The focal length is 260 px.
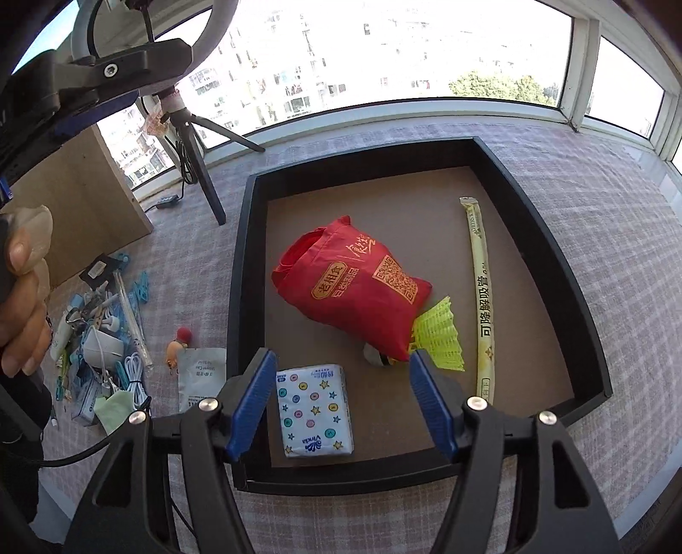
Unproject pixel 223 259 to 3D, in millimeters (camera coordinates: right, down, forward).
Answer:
(-152, -31, 314)

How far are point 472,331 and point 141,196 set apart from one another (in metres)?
0.673

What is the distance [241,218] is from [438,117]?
403 millimetres

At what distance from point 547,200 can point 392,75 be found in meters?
0.345

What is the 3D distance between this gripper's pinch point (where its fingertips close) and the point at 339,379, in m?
0.078

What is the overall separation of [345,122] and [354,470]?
1.643ft

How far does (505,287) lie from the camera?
23.1 centimetres

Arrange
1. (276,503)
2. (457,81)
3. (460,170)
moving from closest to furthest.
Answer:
(276,503) → (460,170) → (457,81)

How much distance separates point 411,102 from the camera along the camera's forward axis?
0.408 metres

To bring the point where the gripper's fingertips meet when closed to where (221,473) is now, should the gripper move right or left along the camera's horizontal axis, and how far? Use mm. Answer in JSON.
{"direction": "left", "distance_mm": 32}

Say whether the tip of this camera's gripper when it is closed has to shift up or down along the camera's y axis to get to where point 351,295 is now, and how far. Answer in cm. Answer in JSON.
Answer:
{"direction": "up", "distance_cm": 2.8}

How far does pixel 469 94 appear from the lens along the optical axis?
39.1 centimetres

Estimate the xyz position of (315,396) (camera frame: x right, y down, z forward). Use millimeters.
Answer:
(-21, 87, 190)

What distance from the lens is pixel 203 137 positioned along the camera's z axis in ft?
1.356

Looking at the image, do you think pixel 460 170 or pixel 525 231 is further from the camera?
pixel 460 170

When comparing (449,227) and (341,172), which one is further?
(341,172)

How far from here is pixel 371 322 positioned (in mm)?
184

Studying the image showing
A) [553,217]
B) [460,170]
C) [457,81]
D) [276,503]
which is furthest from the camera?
[457,81]

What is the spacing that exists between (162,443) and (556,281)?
29.9cm

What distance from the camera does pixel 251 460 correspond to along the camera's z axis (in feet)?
0.539

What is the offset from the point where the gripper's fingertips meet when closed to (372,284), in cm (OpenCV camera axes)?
(2.1, -3.6, 5.6)

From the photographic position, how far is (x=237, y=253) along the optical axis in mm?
249

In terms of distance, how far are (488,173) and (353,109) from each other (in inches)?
11.30

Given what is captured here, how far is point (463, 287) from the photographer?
239 millimetres

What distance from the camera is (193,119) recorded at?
281 mm

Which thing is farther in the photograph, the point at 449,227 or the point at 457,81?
the point at 457,81

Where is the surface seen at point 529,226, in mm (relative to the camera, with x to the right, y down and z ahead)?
(197, -60, 221)
